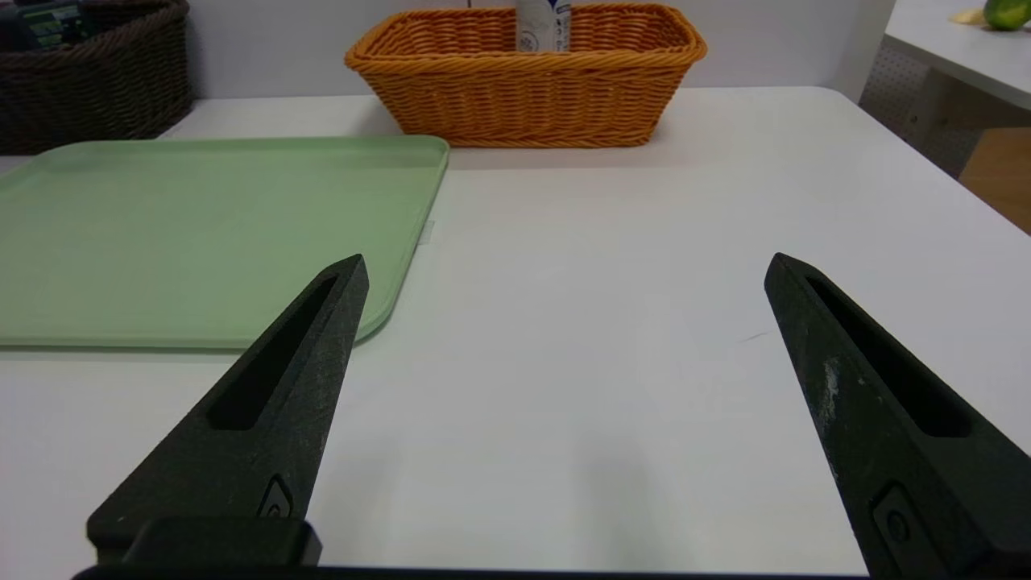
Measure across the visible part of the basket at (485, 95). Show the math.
Actual size ≈ 25.5 cm
Edge pixels: (368, 84), (685, 72)
Apparent size = sqrt((685 - 368)^2 + (84 - 72)^2) = 317 px
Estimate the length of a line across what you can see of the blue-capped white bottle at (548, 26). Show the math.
Actual size ≈ 4.6 cm
Edge pixels: (518, 26), (569, 26)
Apparent size = 569 - 518 = 51 px
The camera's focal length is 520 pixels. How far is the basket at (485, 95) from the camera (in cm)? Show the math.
Depth = focal length * actual size / apparent size = 520 * 25.5 / 317 = 41.8 cm
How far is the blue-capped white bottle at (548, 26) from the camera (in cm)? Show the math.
Depth = focal length * actual size / apparent size = 520 * 4.6 / 51 = 46.9 cm
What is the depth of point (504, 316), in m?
0.30
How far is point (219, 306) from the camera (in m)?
0.31
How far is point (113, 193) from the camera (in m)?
0.43
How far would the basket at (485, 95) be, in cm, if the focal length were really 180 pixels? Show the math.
Depth = focal length * actual size / apparent size = 180 * 25.5 / 317 = 14.5 cm
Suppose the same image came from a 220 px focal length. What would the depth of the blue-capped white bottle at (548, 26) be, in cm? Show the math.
Depth = focal length * actual size / apparent size = 220 * 4.6 / 51 = 19.8 cm
